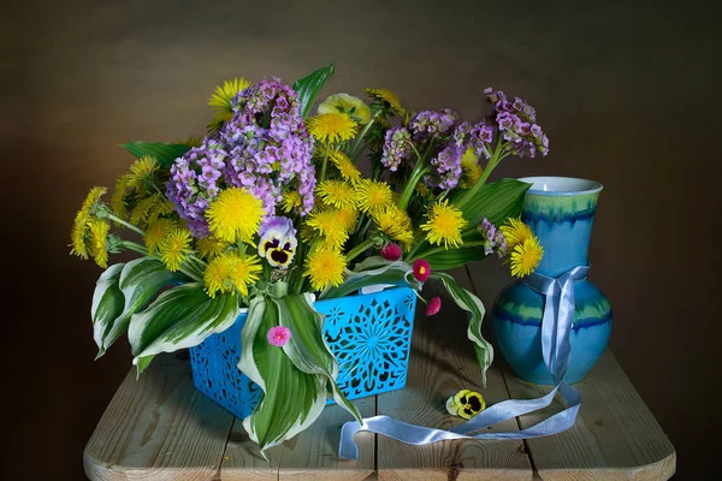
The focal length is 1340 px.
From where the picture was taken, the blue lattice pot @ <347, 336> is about 120.9 centimetres away.
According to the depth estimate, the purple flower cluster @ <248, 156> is 107.5 centimetres from the camera.
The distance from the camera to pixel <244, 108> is 111.5 centimetres.
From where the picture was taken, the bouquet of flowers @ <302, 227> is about 117.9 centimetres away.
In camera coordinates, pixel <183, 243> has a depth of 113.7 centimetres.
